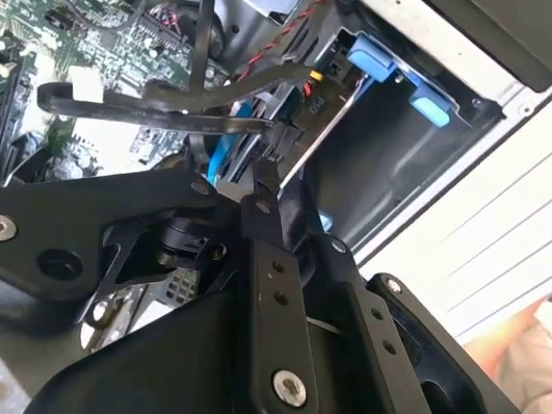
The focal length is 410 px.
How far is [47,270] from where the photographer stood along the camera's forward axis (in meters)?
0.068

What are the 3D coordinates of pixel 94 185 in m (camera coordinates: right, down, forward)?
(-0.040, -0.005, 0.088)

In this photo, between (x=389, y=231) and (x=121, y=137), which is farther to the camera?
(x=121, y=137)

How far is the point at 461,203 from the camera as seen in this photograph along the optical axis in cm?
37.2

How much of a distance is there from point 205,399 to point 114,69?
0.952ft

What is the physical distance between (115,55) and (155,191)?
0.240 metres

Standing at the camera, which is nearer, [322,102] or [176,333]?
[176,333]

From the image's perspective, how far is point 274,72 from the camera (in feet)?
0.513

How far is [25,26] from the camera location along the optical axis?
285mm

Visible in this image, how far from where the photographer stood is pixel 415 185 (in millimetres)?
186

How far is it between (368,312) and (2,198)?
0.249ft

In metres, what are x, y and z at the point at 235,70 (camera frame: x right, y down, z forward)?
(-0.030, -0.101, 0.303)

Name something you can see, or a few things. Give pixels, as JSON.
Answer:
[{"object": "flat black disk wire", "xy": [160, 108]}]

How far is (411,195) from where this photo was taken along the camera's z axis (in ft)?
0.606

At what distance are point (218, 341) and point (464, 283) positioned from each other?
41.2 cm

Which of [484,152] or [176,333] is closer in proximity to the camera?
[176,333]

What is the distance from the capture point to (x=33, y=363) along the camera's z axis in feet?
0.203

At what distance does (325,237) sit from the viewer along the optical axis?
0.122 metres
